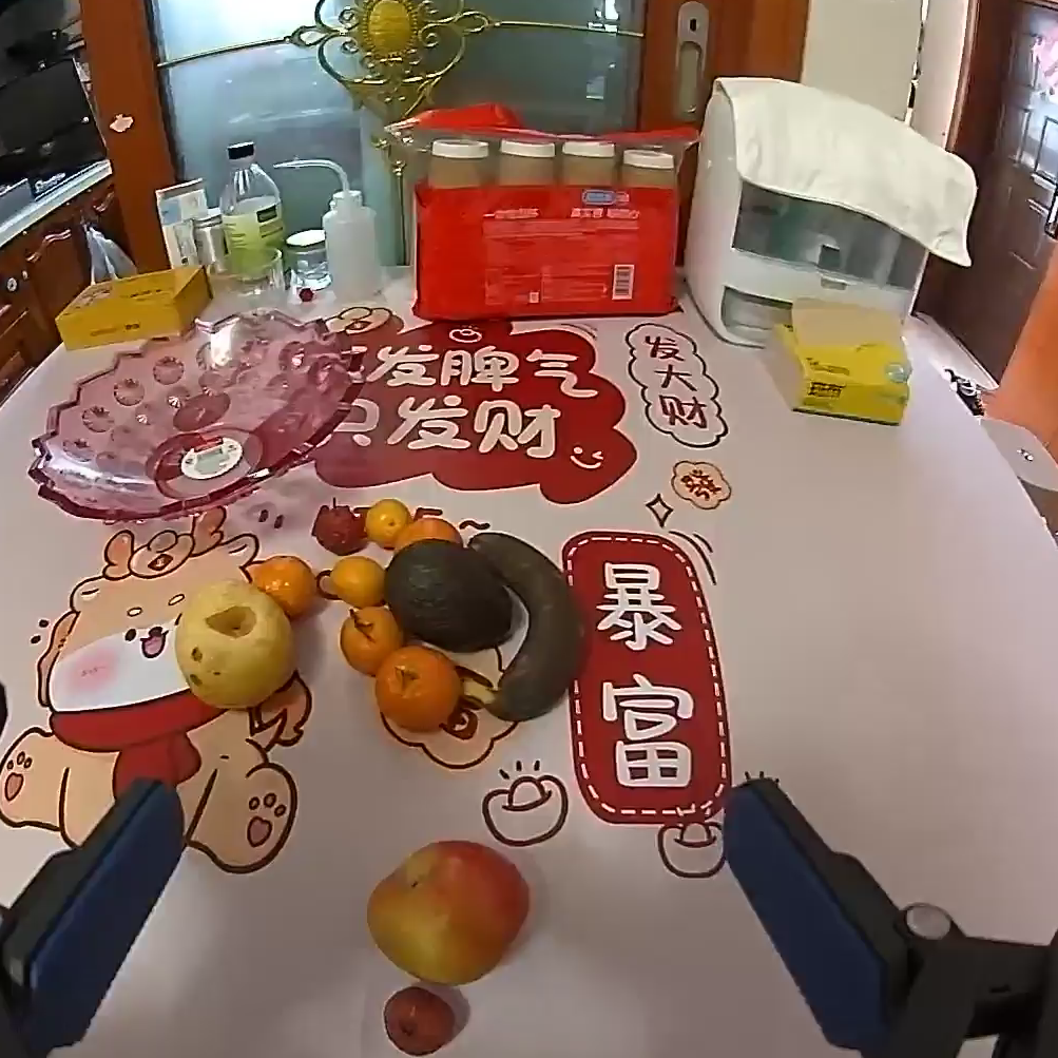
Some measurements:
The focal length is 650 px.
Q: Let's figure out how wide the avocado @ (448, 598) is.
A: The avocado @ (448, 598): about 0.055 meters.
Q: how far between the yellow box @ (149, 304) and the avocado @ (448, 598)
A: I get 0.567 meters.
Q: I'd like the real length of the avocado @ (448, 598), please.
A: I'd say 0.077 meters.
